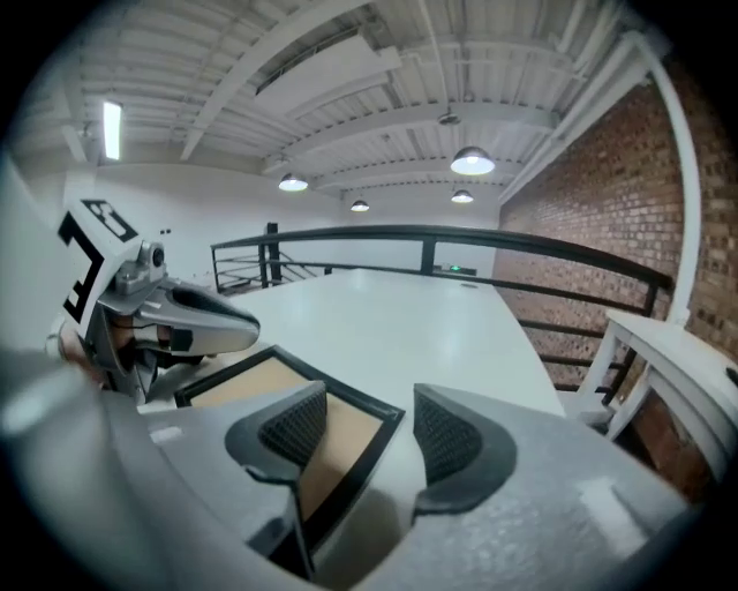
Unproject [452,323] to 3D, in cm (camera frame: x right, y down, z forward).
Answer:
(14.3, 5.0, 28.9)

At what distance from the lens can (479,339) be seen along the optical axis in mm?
232

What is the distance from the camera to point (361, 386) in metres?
0.15

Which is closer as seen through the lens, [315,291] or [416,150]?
[315,291]

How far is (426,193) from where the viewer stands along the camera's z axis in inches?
202.90

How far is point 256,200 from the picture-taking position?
336.5cm

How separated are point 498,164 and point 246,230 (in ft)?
19.81

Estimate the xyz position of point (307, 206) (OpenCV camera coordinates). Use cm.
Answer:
(-190.0, -265.8, 470.0)

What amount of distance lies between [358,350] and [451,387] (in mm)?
116

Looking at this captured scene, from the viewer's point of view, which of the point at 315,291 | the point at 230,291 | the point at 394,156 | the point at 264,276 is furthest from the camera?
the point at 394,156

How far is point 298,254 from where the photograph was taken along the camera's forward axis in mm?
4535

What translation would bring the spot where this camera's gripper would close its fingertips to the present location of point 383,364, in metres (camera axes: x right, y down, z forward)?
(0.021, 0.024, 0.082)

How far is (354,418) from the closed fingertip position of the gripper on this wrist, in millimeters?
41

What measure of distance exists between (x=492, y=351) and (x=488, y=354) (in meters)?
0.01

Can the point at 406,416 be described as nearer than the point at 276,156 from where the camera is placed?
Yes

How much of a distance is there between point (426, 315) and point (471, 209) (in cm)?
613.4

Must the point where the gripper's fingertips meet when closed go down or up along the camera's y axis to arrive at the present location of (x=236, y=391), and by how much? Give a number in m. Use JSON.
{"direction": "down", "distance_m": 0.038}

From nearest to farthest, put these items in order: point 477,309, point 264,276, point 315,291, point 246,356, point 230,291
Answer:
1. point 246,356
2. point 477,309
3. point 315,291
4. point 264,276
5. point 230,291

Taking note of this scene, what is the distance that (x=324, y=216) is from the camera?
211.18 inches

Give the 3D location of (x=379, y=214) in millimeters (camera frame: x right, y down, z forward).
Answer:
(314, -2886, 5868)

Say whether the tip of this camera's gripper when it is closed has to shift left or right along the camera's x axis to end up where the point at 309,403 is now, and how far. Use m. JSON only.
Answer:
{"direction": "left", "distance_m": 0.031}

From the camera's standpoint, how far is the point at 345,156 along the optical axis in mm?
3453

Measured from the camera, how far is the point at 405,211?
18.210ft

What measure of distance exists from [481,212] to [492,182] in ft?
3.36

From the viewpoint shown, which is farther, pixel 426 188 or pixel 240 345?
pixel 426 188

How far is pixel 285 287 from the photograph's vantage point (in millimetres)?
489

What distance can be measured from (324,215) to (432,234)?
17.916ft
